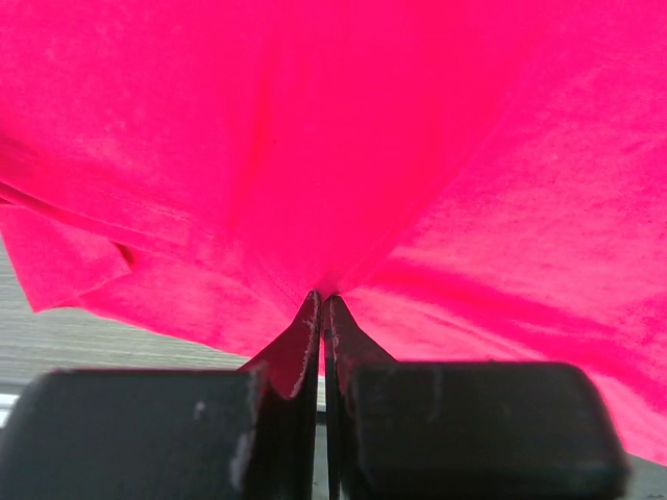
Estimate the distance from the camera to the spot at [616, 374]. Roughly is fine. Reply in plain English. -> 25 cm from the camera.
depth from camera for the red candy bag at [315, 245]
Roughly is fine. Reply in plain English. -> I don't see the red candy bag anywhere in the frame.
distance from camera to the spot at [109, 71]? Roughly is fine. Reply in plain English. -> 18 cm from the camera.
